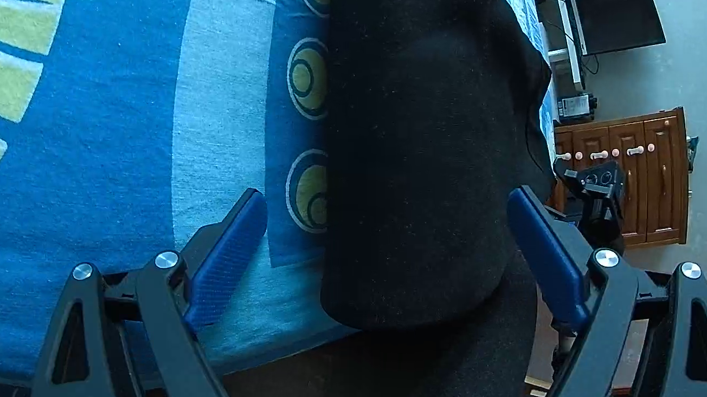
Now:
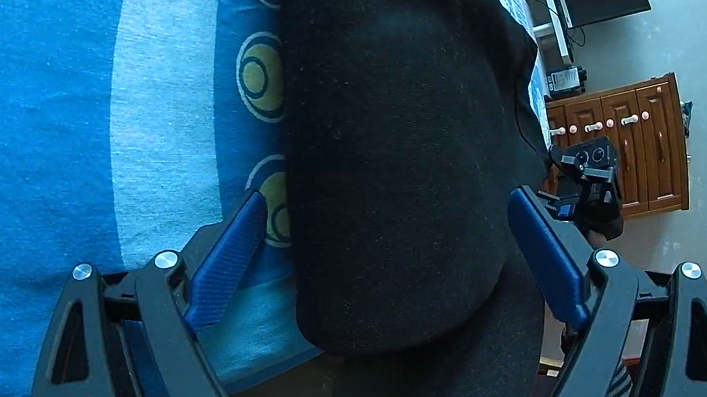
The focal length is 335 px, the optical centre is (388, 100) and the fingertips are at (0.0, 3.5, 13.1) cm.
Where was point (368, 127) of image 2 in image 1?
[402, 132]
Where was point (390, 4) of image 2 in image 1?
[430, 27]
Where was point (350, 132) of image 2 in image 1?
[386, 135]
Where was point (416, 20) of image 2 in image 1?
[450, 44]
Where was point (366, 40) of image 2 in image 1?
[406, 58]
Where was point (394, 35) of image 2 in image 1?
[430, 55]
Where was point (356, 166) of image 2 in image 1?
[388, 165]
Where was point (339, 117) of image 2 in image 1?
[384, 122]
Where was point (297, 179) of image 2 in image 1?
[334, 171]
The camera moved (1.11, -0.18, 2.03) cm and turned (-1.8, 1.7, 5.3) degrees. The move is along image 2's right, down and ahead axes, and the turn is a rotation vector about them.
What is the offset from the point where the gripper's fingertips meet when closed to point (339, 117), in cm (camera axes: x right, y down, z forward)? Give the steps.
Same point in image 1: (384, 122)
Lens distortion: small
Without the rotation = (384, 122) rotated by (1.8, -1.7, -5.3) degrees = (376, 112)
Disparity in x = 376 - 339 = 37 px
Pixels from centre = 376 - 388 = -12 px
Depth = (focal length × move right - pixels from centre × move ahead) / disparity = (335 × 1.11 - (-12) × 2.03) / 37 = (371.85 - (-24.36)) / 37 = 396.21 / 37 = 10.7 cm
Right of the camera = (x - centre x) × depth / focal length = (339 - 388) × 10.7 / 335 = -1.6 cm
Down from the camera = (y - centre y) × depth / focal length = (117 - 100) × 10.7 / 335 = 0.5 cm
From the fingertips = (right, down, depth) - fingertips = (-1.6, 0.5, 10.7) - (0.0, 3.5, 13.1) = (-1.6, -3.0, -2.4) cm
Between the fingers? no
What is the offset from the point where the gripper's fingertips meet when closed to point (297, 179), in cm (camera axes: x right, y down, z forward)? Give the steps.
Same point in image 1: (334, 171)
Lens distortion: too large to triangulate
Estimated depth ≈ 11.5 cm
Right of the camera ≈ -3.3 cm
Down from the camera ≈ 2.8 cm
From the fingertips = (right, down, depth) - fingertips = (-3.3, 2.8, 11.5) - (0.0, 3.5, 13.1) = (-3.3, -0.7, -1.6) cm
Between the fingers? maybe
